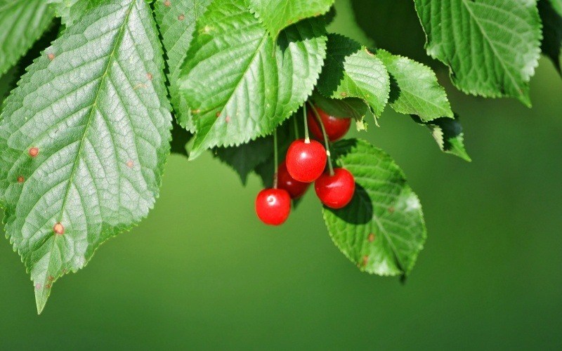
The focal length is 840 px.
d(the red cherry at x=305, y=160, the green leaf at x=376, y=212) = 2.6 in
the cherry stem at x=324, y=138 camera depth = 15.5 in
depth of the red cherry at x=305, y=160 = 14.4 in
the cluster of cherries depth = 14.5 in
